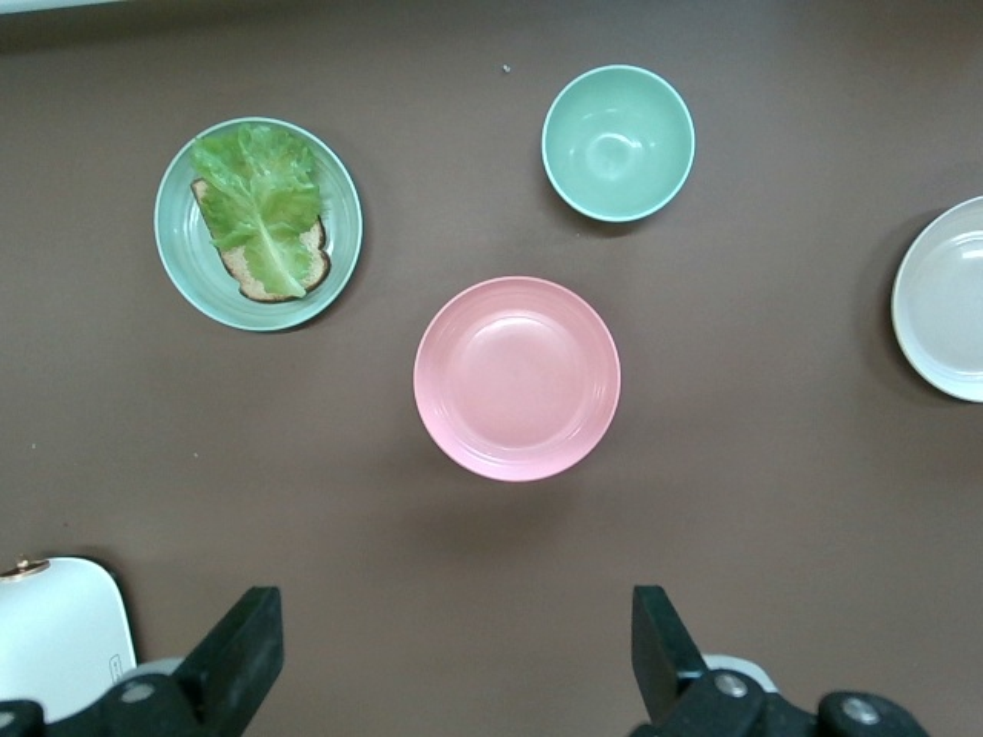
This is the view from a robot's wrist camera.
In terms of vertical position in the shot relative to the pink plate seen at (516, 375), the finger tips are further down.
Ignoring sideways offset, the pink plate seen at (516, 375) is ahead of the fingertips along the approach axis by 17 in.
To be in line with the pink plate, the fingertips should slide 1 in to the right.
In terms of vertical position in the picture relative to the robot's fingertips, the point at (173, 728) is further down.
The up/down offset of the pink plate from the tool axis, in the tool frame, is 1 in up.
